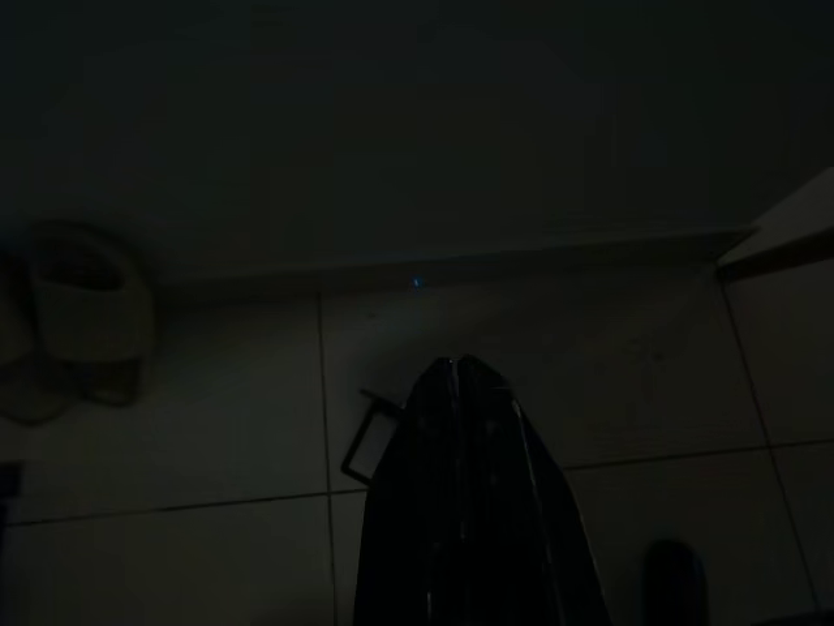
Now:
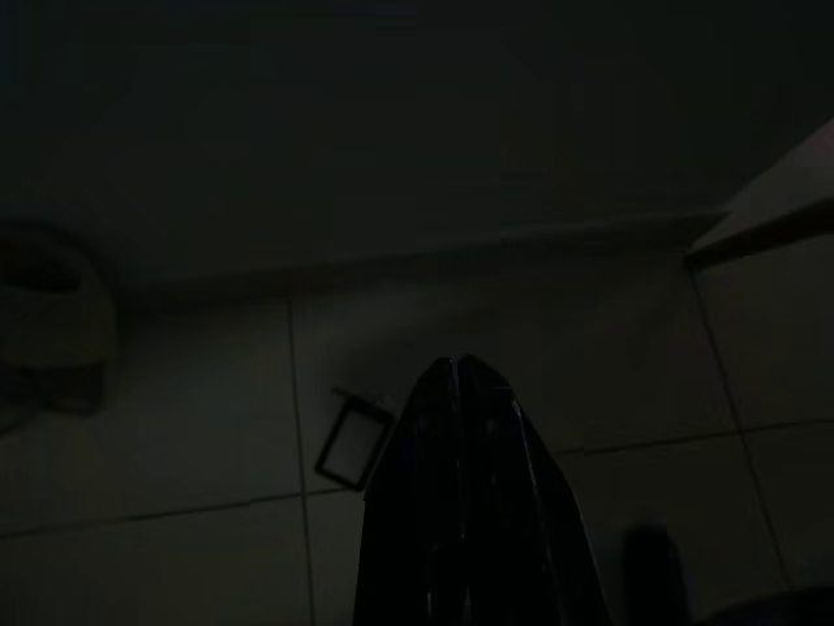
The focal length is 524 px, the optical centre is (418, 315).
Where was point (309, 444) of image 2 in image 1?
[335, 443]
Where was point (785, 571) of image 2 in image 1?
[811, 592]
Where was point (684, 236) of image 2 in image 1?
[716, 248]
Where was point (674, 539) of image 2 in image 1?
[697, 553]
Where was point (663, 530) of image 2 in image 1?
[686, 543]
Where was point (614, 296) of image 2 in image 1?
[643, 306]
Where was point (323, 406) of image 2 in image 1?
[350, 406]
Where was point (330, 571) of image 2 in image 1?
[353, 569]
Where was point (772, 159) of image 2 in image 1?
[812, 174]
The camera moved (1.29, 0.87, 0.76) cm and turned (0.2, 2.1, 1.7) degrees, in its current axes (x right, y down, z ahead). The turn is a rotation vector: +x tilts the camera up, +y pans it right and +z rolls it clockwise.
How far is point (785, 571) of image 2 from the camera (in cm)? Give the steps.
Match in image 1: (811, 592)
Lens distortion: small
Without the rotation = (811, 592) rotated by (-0.2, -2.1, -1.7) degrees = (790, 576)
Parallax in x = 790 - 785 = 5 px, too small to triangulate
Estimated depth: about 66.8 cm
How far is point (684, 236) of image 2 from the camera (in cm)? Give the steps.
Match in image 1: (716, 248)
Lens distortion: small
Without the rotation = (716, 248) rotated by (-0.2, -2.1, -1.7) degrees = (689, 243)
Parallax in y = 243 - 236 = 7 px, too small to triangulate
Estimated depth: about 76.5 cm
